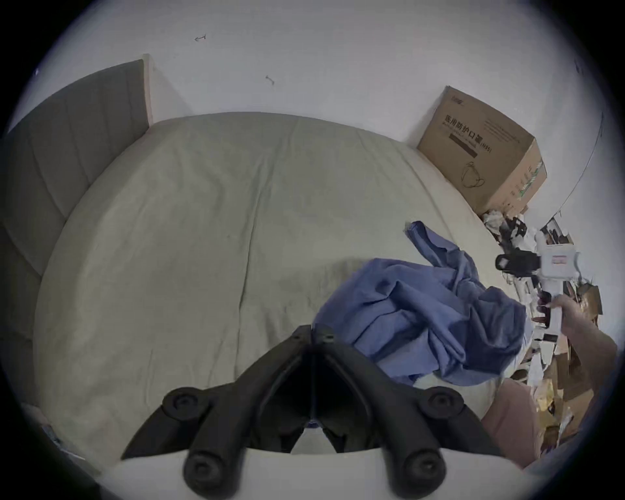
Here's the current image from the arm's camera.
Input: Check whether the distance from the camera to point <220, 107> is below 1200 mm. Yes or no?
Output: Yes
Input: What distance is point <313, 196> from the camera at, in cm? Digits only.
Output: 36.1
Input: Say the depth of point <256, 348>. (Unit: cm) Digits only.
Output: 18.8
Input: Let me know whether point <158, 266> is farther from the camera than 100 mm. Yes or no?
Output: Yes
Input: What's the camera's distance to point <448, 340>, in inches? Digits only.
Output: 8.2
